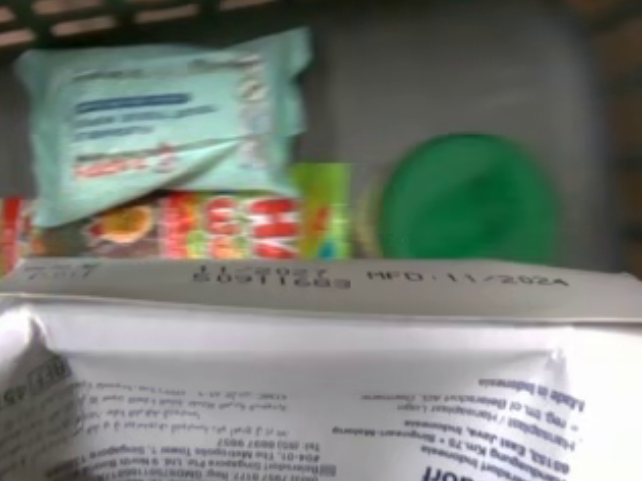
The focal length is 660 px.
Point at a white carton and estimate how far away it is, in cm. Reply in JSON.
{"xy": [355, 433], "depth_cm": 7.3}
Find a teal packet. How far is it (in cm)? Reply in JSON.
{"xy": [162, 117], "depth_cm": 27.9}
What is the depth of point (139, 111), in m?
0.28
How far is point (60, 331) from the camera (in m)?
0.07
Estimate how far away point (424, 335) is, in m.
0.07
